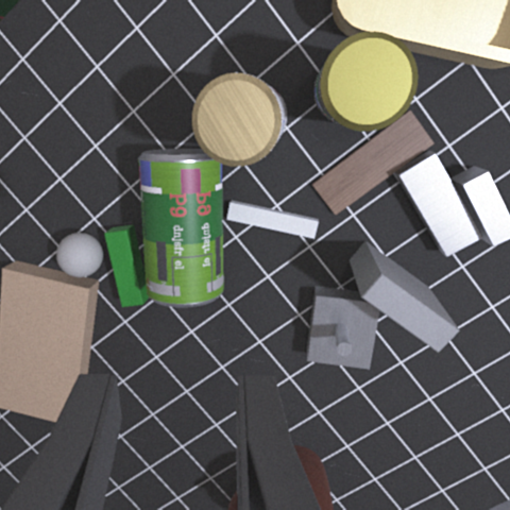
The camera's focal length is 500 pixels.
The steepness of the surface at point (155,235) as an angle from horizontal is 29 deg.
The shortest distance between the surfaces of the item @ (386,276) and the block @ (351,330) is 10 millimetres.
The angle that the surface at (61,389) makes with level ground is 0 deg.
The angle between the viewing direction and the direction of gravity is 17 deg.
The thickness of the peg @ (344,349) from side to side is 12 millimetres.
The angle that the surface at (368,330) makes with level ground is 0 deg.
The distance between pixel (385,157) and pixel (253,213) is 117 millimetres.
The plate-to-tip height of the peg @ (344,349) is 38 millimetres.
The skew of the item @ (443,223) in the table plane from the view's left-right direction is 57 deg.
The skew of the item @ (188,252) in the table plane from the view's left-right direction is 90 deg.
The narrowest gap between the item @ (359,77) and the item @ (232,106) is 24 millimetres.
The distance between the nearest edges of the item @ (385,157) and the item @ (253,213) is 15 millimetres.
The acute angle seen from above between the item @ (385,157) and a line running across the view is 38 deg.
